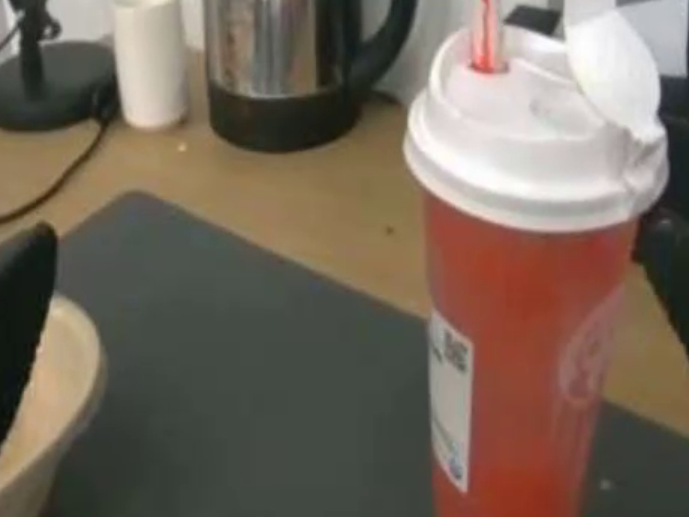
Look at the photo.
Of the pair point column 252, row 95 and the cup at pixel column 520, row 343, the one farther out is point column 252, row 95.
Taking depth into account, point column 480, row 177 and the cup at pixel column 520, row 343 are 4.9 centimetres apart.
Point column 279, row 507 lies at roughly 39.1 centimetres from the camera.
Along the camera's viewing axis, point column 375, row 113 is 73.1 centimetres out.
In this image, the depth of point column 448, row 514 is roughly 32.0 centimetres.
